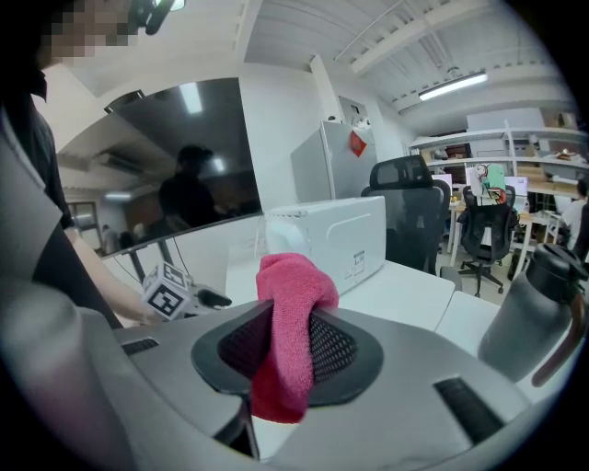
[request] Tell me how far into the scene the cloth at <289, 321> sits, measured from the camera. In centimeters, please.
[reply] 8.6 cm
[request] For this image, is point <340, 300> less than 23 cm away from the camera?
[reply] No
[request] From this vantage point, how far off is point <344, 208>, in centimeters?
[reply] 31.1 cm
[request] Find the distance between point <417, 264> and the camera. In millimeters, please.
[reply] 590 mm
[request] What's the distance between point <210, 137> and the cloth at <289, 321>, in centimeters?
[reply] 66.5 cm
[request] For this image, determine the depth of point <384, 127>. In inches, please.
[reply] 56.6 in
